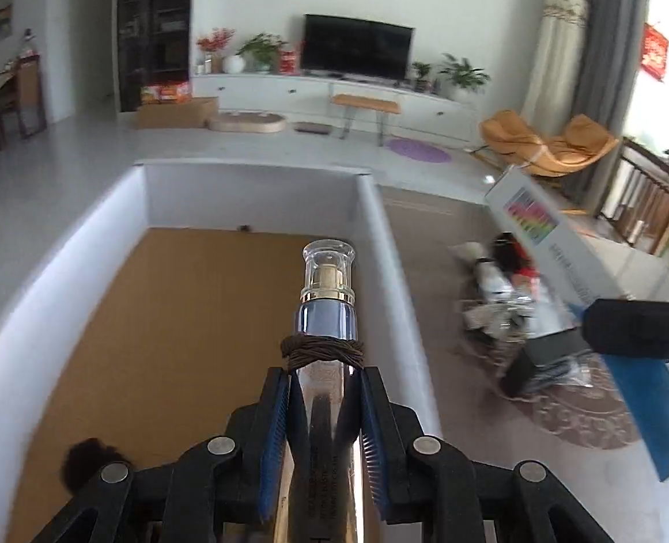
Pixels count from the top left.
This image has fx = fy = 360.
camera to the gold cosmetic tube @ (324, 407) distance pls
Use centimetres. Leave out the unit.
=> 10.4
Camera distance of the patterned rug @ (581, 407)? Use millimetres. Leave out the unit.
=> 308
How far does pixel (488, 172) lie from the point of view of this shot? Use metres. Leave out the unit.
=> 2.347
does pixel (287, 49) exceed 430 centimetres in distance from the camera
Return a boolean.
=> False
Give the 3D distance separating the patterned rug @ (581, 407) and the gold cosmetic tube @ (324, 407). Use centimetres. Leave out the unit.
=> 36.4
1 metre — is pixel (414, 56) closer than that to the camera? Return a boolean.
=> False
